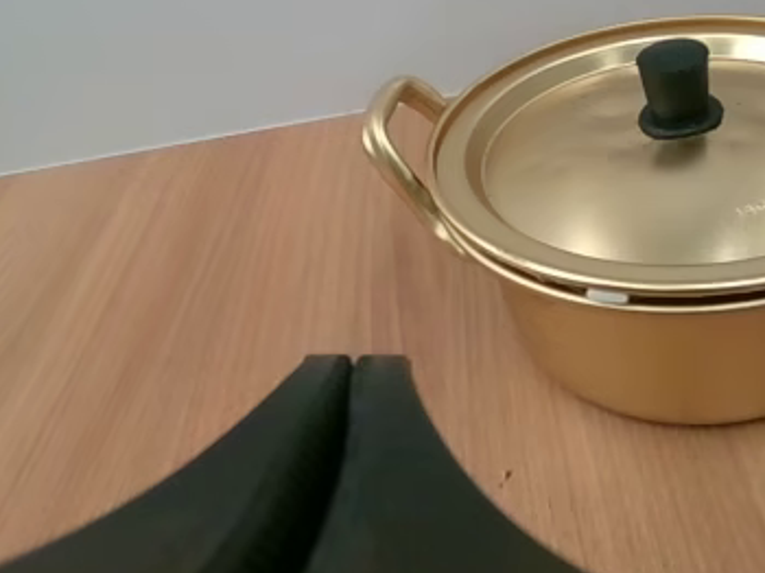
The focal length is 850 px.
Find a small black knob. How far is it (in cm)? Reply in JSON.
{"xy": [678, 86], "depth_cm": 26.7}
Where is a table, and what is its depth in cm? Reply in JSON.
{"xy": [40, 313], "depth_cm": 38.7}
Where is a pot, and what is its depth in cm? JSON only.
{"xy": [696, 322], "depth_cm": 23.1}
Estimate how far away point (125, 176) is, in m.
0.49
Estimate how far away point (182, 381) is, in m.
0.33
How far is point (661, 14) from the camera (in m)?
0.47
